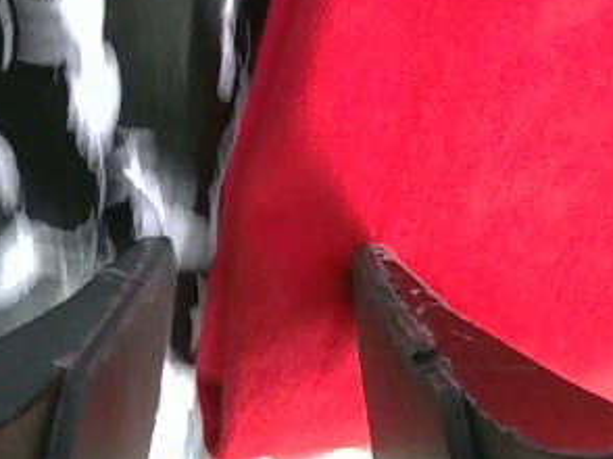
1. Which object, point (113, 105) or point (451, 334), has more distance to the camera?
point (113, 105)
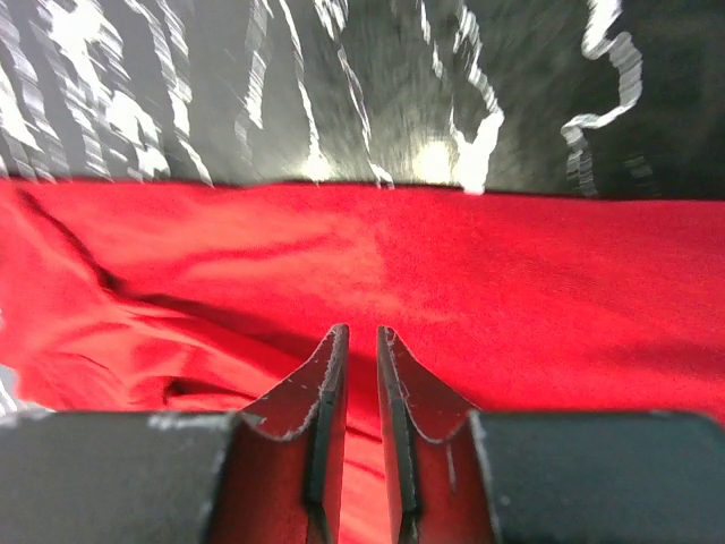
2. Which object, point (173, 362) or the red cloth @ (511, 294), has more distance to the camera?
point (173, 362)
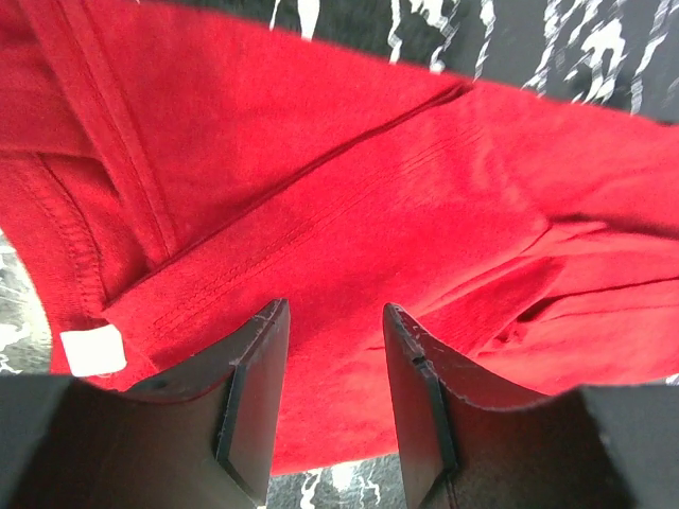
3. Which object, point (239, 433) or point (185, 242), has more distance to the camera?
point (185, 242)
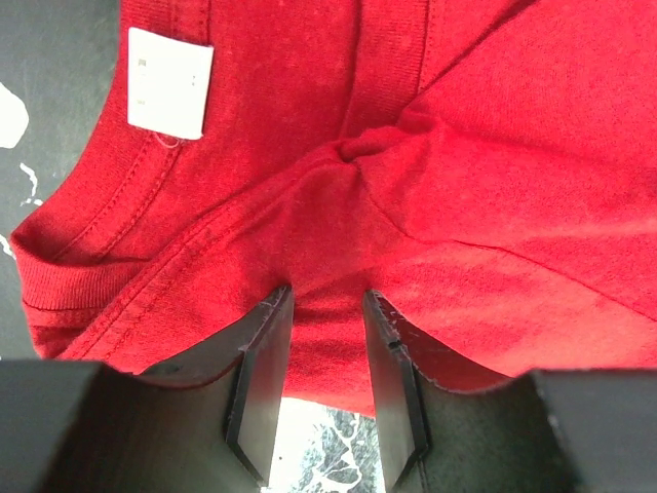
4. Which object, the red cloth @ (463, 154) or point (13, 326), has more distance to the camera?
point (13, 326)
